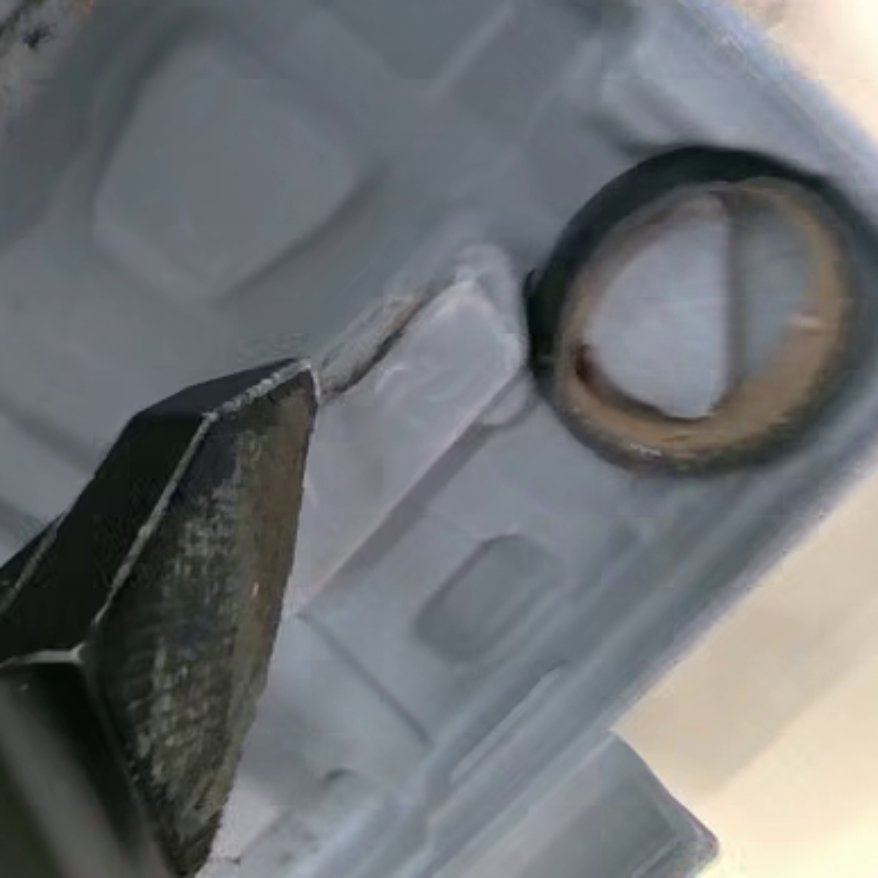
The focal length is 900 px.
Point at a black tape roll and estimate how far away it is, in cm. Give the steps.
Pixel: (783, 395)
Opposite edges: (601, 454), (793, 173)
Size in the image = √((793 − 601)² + (454 − 173)²) = 340 px
Actual size ≈ 4.5 cm
Depth = focal length × actual size ÷ size in the image = 900 × 4.5 ÷ 340 = 11.9 cm
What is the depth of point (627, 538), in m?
0.130
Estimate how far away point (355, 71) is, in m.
0.107
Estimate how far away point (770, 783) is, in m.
0.164
